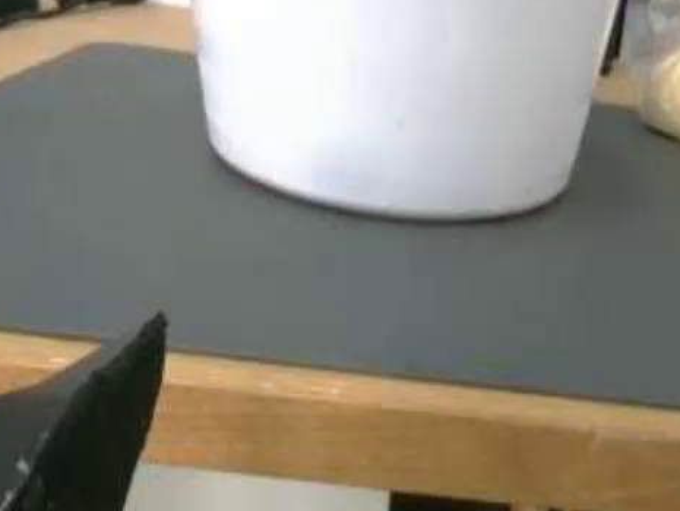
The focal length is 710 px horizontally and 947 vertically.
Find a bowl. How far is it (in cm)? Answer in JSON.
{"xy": [402, 68], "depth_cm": 28.0}
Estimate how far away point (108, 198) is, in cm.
30.9
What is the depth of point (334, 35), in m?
0.277
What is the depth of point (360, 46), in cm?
27.7
